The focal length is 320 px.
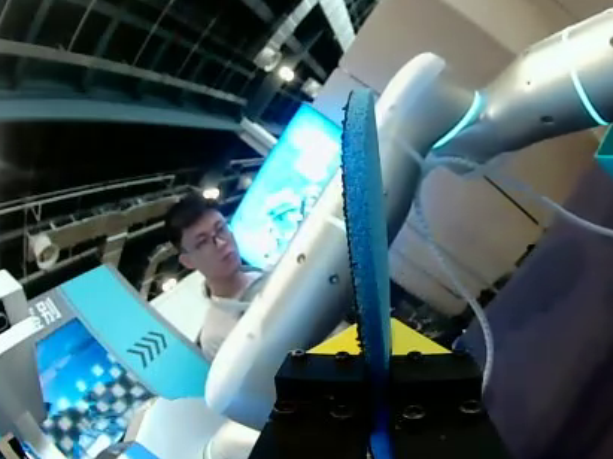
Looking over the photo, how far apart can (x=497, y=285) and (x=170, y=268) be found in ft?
27.277

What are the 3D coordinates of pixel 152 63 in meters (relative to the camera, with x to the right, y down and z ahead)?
(-3.373, -3.213, 5.269)

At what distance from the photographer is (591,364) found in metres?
0.357

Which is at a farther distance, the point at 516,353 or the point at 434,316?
the point at 434,316

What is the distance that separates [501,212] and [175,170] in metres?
8.024

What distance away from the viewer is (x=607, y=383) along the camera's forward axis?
29.5 cm

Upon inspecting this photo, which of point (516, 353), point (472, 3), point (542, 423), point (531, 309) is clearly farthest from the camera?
point (472, 3)

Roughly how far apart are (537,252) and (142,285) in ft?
28.881

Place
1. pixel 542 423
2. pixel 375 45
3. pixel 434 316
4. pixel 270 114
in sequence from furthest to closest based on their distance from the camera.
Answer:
1. pixel 270 114
2. pixel 434 316
3. pixel 375 45
4. pixel 542 423

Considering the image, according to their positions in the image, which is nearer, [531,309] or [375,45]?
[531,309]

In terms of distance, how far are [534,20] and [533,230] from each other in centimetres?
137.5

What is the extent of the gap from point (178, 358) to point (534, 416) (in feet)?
7.709

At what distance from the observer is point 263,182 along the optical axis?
5.977ft

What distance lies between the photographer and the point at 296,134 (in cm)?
167.9

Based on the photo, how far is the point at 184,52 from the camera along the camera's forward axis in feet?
18.598

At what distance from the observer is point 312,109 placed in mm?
1615

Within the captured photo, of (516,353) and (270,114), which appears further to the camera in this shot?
(270,114)

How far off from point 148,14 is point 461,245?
20.114 feet

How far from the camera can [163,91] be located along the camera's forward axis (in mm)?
6175

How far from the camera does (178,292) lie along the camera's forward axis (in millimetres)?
3732

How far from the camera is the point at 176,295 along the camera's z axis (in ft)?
12.070

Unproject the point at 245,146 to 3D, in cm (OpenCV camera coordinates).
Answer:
(-171.1, -217.3, 820.5)

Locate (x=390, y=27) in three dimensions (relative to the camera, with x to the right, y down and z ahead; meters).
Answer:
(0.414, -1.134, 1.455)
